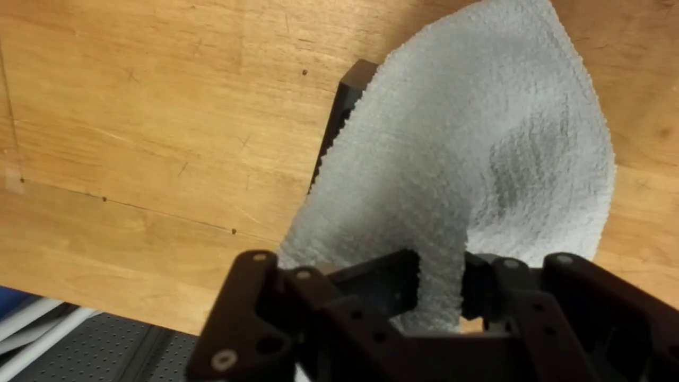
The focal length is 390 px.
| nearest to cam (the spot at pixel (398,167)|the spot at pixel (621,257)) | spot at pixel (398,167) |
| the spot at pixel (660,130) depth from viewpoint (metres) | 0.30 |
| nearer the camera, the spot at pixel (552,301) or the spot at pixel (207,242) | spot at pixel (552,301) |
